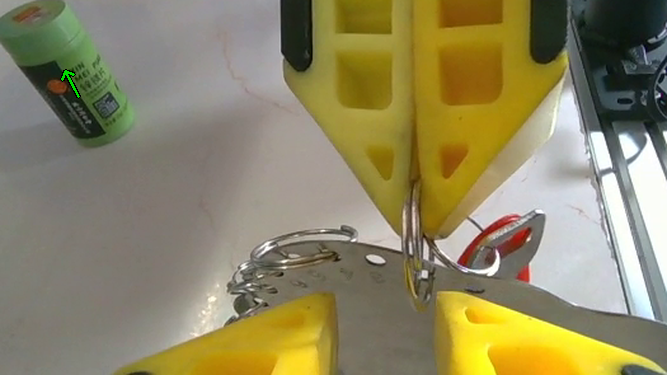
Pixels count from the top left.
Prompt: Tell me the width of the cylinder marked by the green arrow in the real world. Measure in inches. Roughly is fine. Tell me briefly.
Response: About 2 inches across.

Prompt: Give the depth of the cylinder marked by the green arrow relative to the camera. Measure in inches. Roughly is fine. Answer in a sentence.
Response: Its depth is about 14 inches.

